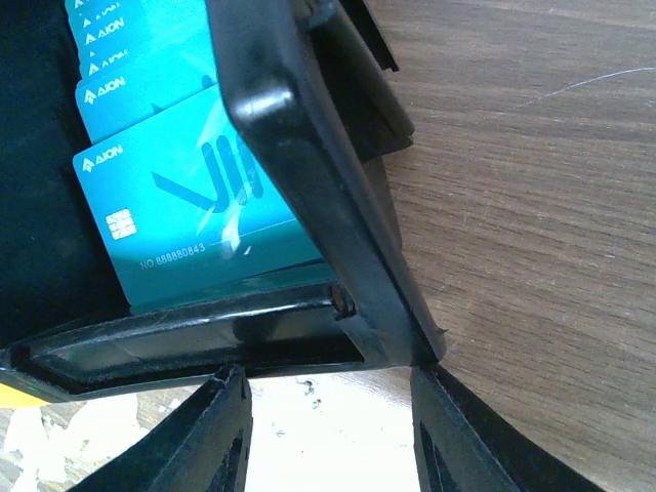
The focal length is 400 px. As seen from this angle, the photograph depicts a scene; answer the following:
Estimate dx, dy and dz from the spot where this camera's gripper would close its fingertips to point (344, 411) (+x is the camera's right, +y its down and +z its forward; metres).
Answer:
(0.004, 0.017, 0.025)

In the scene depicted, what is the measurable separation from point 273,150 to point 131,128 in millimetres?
97

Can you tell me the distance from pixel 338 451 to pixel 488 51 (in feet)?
0.399

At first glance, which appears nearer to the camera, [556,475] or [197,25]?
[556,475]

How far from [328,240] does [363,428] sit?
3.16 inches

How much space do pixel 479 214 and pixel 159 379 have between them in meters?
0.094

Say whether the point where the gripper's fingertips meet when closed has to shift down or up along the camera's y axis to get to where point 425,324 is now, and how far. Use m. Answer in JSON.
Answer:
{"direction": "up", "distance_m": 0.018}

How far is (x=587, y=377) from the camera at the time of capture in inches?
3.79

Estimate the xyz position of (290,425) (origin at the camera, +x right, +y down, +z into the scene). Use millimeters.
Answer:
(-12, 57, 128)

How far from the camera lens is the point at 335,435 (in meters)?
0.122

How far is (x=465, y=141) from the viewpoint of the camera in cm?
10.8

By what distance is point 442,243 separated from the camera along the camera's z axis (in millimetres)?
110

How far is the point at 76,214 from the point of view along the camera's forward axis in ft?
0.448

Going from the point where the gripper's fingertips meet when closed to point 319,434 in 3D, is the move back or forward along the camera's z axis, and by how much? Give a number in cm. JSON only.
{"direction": "forward", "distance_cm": 2.8}

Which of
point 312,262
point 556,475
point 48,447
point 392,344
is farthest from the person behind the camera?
point 48,447

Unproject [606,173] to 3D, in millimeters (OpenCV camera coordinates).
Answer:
(66, -18, 95)

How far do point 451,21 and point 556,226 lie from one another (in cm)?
6.2

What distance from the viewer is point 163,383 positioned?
103 mm

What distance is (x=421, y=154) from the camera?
0.368 ft

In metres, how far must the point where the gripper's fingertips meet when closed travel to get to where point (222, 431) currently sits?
0.028

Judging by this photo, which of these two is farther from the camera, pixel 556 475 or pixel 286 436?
pixel 286 436

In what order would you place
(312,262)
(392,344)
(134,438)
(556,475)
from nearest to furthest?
1. (556,475)
2. (392,344)
3. (312,262)
4. (134,438)

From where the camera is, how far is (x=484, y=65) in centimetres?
10.6

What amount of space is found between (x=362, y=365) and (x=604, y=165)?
0.245 feet

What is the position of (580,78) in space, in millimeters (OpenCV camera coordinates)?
(61, -41, 97)

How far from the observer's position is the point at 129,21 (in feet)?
0.423

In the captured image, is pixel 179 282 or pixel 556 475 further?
pixel 179 282
